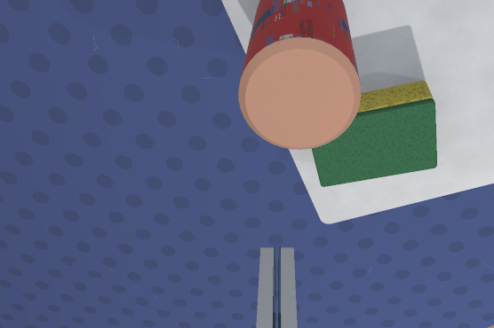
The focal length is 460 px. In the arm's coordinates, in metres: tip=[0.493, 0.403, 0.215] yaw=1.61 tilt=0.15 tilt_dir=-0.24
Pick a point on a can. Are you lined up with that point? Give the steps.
Can: pixel (299, 74)
Going straight down, the gripper lands at: (287, 92)
Error right in the picture ≈ 0.006 m
Error up in the picture ≈ 0.011 m
Picture right, in the arm's axes = (cos(yaw), sin(yaw)) = (cos(1.61), sin(1.61)) = (-0.039, 0.999)
Picture up, in the arm's axes = (-sin(yaw), cos(yaw)) = (-0.999, -0.039)
Move = error right · picture right + error up · picture up = 0.006 · (-0.039, 0.999) + 0.011 · (-0.999, -0.039) = (-0.011, 0.006) m
Goal = tip + move = (0.493, 0.403) + (-0.011, 0.006) = (0.482, 0.409) m
Length of the move = √((-0.011)² + 0.006²) = 0.013 m
Lined up (within 0.02 m)? 0.013 < 0.02, so yes
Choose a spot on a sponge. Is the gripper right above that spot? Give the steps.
Sponge: pixel (383, 137)
Going straight down, the gripper lands at: (287, 92)
Error right in the picture ≈ 0.074 m
Error up in the picture ≈ -0.080 m
Picture right, in the arm's axes = (cos(yaw), sin(yaw)) = (cos(1.61), sin(1.61)) = (-0.039, 0.999)
Picture up, in the arm's axes = (-sin(yaw), cos(yaw)) = (-0.999, -0.039)
Move = error right · picture right + error up · picture up = 0.074 · (-0.039, 0.999) + (-0.080) · (-0.999, -0.039) = (0.077, 0.077) m
Goal = tip + move = (0.493, 0.403) + (0.077, 0.077) = (0.570, 0.480) m
Length of the move = √(0.077² + 0.077²) = 0.109 m
Lined up (within 0.02 m)? 0.109 ≥ 0.02, so no
